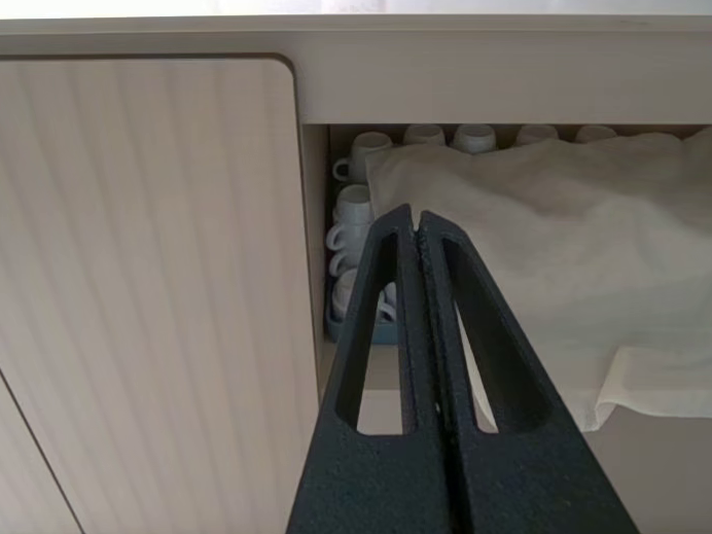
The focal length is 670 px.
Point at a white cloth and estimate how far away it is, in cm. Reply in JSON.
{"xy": [702, 260], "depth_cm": 85.1}
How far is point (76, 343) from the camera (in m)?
0.820
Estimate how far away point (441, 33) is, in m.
0.586
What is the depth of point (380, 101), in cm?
62.9
